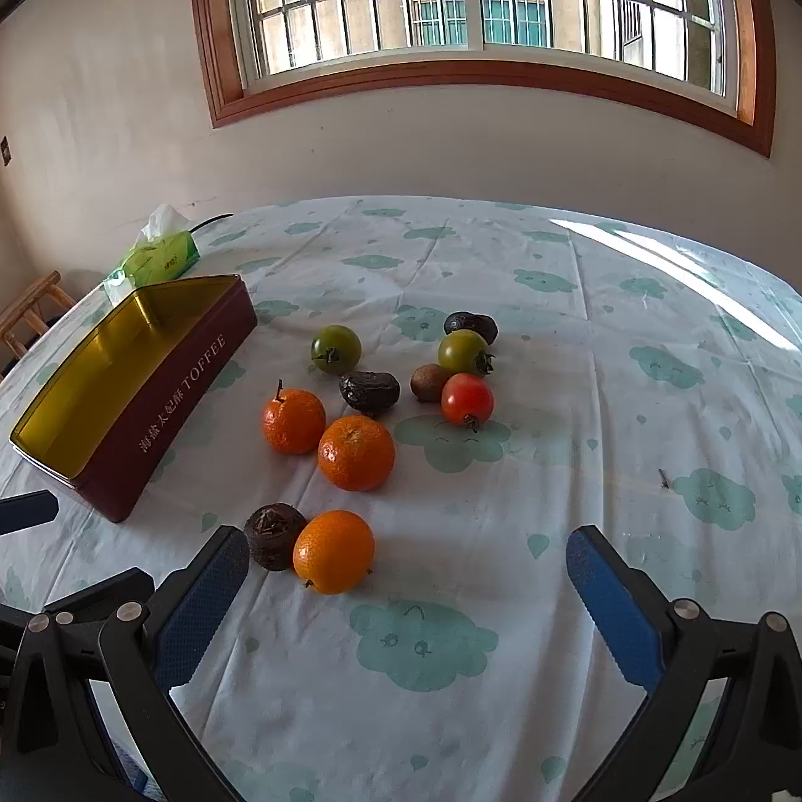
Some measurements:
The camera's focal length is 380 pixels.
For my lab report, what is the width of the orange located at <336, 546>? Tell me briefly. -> The physical width of the orange located at <336, 546> comes out to 3cm.
